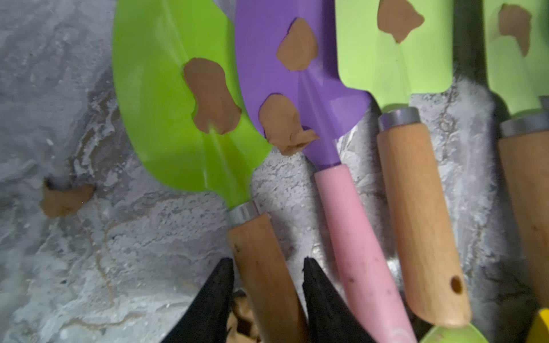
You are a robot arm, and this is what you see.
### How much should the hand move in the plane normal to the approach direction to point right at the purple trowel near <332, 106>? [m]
0.034 metres right; 0.066 metres up

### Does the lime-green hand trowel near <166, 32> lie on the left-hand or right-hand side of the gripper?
left

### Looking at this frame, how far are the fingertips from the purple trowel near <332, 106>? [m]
around 0.086 metres

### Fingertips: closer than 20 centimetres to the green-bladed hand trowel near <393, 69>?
yes

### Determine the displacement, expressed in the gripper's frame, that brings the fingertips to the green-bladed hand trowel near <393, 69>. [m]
0.065 metres right; 0.083 metres up; 0.049 metres forward

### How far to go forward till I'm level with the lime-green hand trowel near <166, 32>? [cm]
around 4.7 centimetres

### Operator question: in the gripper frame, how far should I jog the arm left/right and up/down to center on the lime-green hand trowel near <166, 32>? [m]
0.050 metres left; 0.099 metres up

